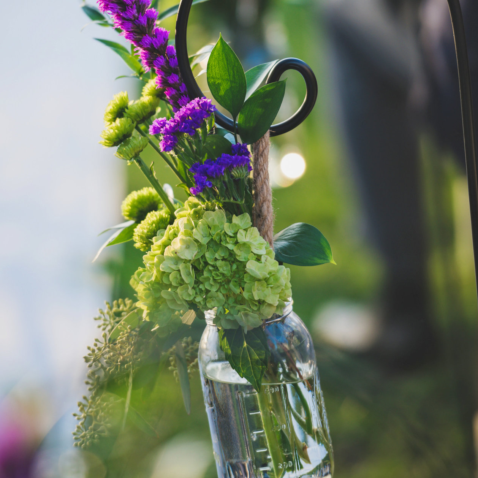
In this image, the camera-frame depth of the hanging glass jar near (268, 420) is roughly 80.5 cm.
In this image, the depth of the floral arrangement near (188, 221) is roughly 77.6 cm.
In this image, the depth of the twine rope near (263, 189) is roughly 79.8 cm.
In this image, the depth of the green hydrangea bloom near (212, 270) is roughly 76.1 cm.
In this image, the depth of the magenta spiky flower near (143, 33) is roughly 77.4 cm.
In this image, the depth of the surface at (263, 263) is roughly 75.8 cm.
